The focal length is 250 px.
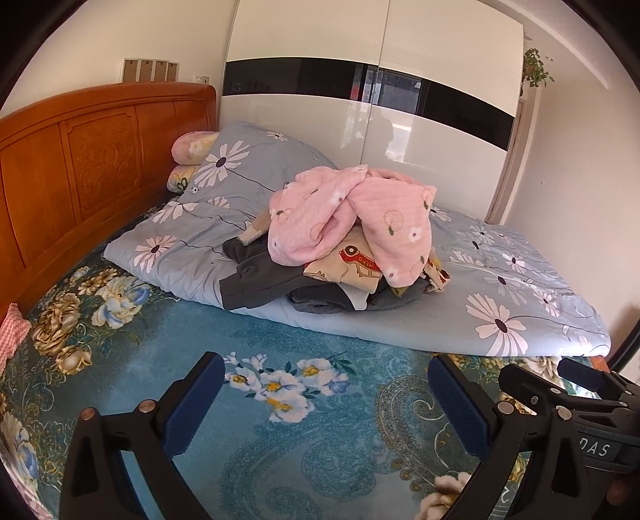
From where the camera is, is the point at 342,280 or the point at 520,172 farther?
the point at 520,172

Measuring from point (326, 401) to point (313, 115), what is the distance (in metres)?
1.637

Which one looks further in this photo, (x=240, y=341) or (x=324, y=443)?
(x=240, y=341)

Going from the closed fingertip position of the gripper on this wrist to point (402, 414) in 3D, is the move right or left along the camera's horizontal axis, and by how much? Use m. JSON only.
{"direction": "right", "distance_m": 0.141}

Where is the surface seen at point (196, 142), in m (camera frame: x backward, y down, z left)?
(-0.872, -0.631, 0.577)

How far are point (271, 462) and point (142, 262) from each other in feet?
1.838

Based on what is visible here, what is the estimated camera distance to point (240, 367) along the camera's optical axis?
1.404ft

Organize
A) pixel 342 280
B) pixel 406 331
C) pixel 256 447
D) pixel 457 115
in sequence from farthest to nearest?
pixel 457 115 > pixel 406 331 > pixel 342 280 > pixel 256 447

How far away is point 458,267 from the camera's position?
0.722 meters

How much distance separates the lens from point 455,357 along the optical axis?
0.494 m

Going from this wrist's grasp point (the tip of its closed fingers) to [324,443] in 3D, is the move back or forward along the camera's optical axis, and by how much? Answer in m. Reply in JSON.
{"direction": "forward", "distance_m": 0.200}

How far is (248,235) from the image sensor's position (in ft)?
2.111

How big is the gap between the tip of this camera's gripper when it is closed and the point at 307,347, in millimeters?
371

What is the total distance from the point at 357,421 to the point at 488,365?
36.2 centimetres

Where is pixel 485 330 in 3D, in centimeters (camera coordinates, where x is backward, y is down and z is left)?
(-49.9, 12.0, -39.3)

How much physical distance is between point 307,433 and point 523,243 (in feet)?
5.067

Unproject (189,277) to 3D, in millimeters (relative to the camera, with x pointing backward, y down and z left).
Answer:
(-515, -11, 314)

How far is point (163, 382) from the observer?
0.359 m

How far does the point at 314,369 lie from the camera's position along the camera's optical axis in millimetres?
445

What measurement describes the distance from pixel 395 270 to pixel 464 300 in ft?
0.937

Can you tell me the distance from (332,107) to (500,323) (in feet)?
5.056

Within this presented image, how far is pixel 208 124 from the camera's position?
3.683 ft

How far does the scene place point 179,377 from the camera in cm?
37.9

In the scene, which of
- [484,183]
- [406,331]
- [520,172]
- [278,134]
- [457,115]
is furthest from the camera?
[520,172]

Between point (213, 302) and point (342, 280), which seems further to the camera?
point (213, 302)

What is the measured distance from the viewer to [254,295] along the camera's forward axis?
477mm

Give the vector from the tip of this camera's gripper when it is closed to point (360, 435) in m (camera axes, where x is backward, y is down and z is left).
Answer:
(-0.215, 0.219, -0.060)
